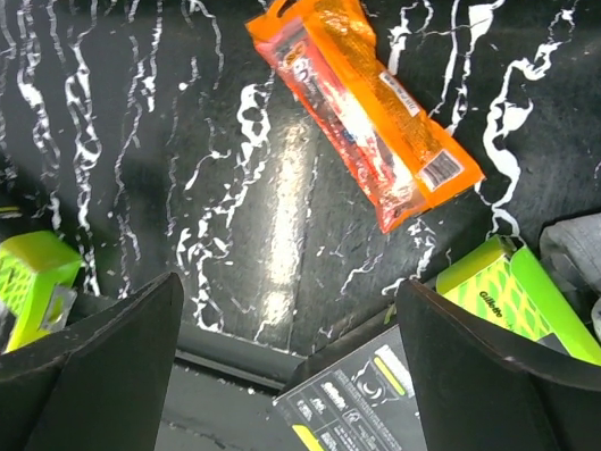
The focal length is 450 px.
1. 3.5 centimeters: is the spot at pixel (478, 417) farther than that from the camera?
yes
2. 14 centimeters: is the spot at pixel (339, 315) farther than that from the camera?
yes
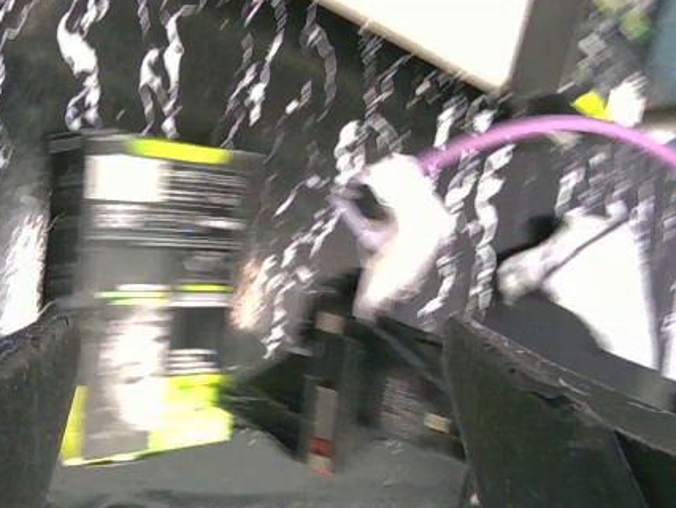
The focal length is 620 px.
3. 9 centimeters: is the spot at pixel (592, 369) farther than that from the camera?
yes
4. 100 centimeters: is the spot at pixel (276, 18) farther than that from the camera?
no
